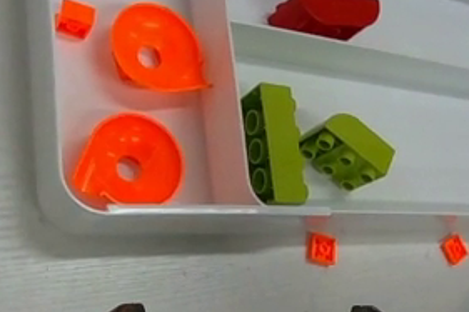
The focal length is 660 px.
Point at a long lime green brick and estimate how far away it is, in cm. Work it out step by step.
Location: (276, 164)
Opposite edges: (263, 82), (282, 204)
Apparent size = √((282 - 263)² + (204 - 82)²) = 123 px
Physical size ≈ 6.5 cm
Depth = focal length × physical size / apparent size = 660 × 6.5 / 123 = 34.9 cm
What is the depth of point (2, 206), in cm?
28.8
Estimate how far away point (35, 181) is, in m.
0.298
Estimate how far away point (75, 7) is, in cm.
30.9
